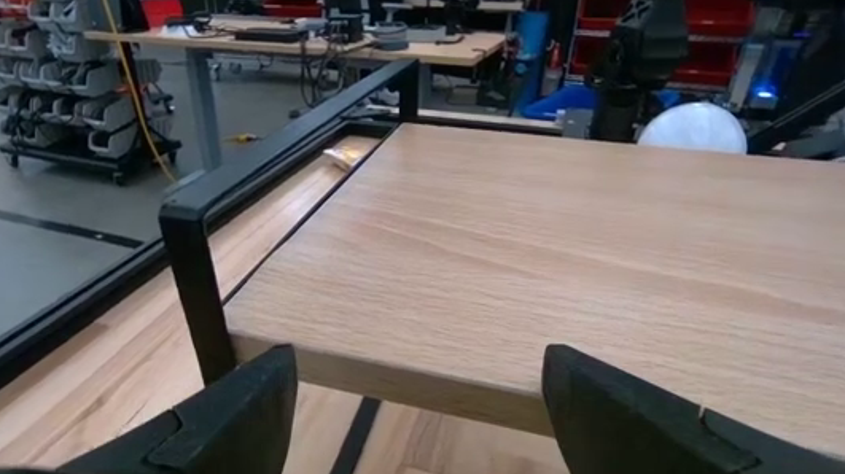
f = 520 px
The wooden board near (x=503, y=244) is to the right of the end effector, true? Yes.
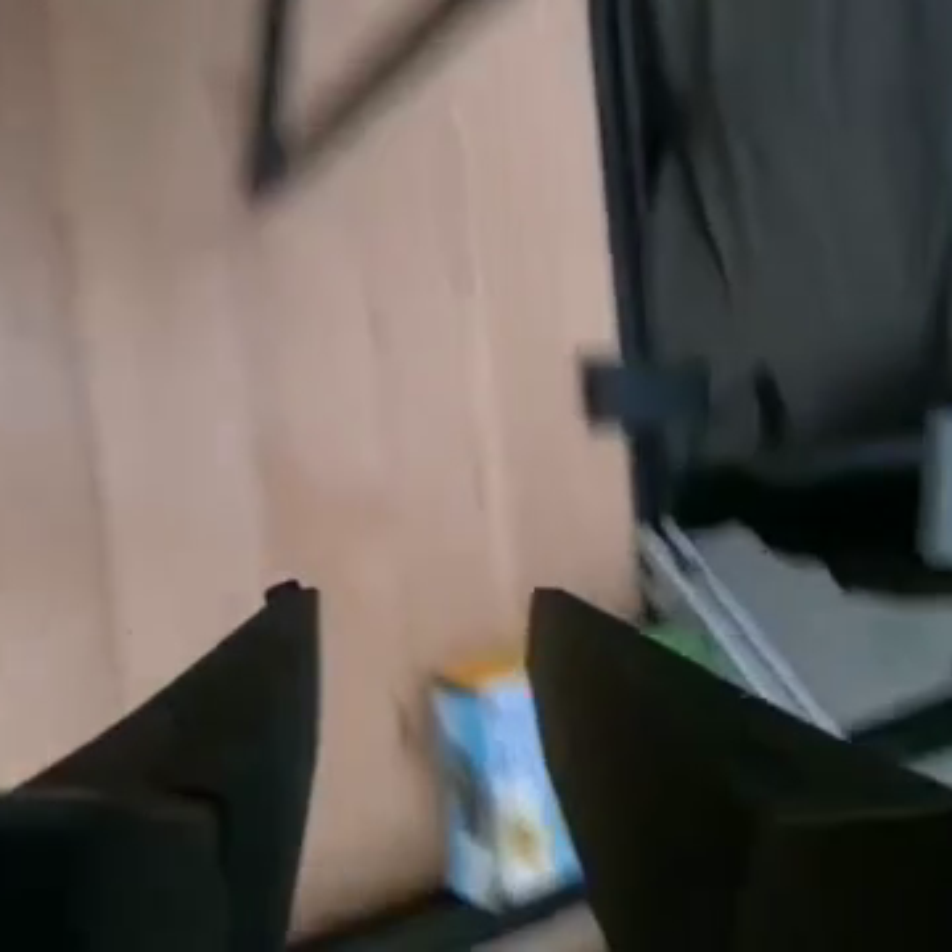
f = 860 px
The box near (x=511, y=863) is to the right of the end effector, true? Yes.
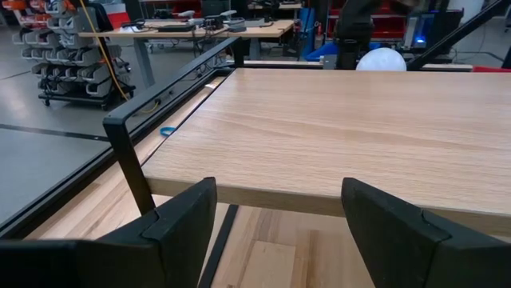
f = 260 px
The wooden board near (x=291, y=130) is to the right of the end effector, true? Yes.
